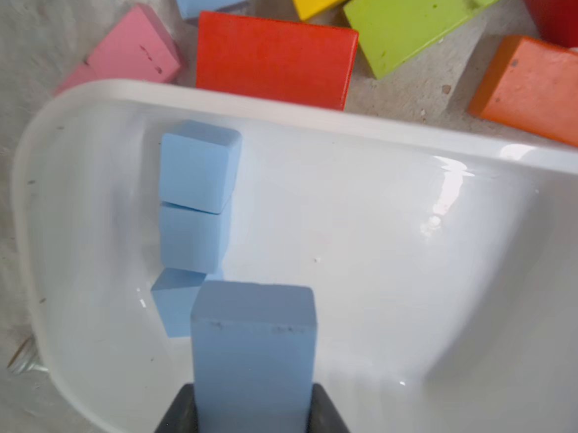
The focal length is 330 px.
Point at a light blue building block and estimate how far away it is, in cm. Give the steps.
Location: (254, 329)
Endpoints: (194, 385), (311, 385)
Size in the image = 311 − 194 = 117 px
True size ≈ 2.8 cm
Depth = focal length × true size ÷ size in the image = 330 × 2.8 ÷ 117 = 7.9 cm
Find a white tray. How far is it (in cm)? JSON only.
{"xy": [528, 282], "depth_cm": 17.2}
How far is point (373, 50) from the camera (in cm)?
13.1
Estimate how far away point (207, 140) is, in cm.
13.7
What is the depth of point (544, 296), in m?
0.16
